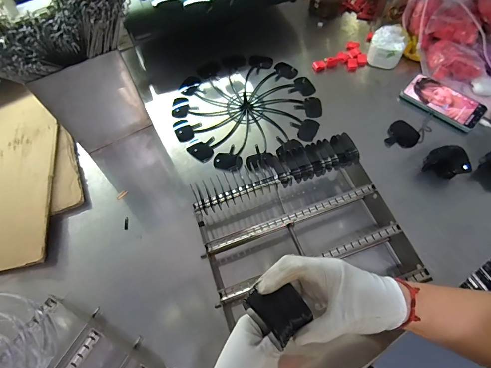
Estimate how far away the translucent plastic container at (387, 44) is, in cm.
70.4
